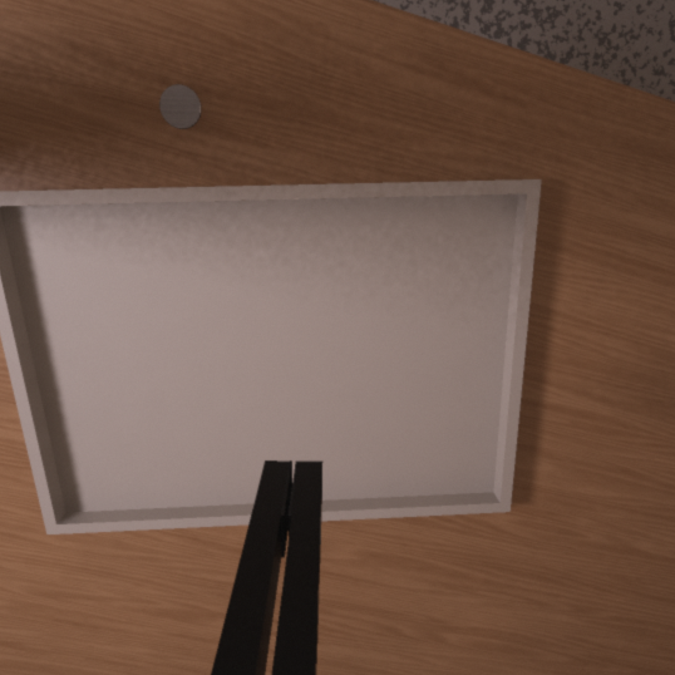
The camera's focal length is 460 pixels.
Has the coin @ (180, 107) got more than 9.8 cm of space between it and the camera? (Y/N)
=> Y
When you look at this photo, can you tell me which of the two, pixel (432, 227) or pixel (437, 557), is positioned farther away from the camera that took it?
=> pixel (437, 557)
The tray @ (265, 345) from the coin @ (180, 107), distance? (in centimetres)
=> 12.5
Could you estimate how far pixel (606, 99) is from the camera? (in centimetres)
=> 22.9
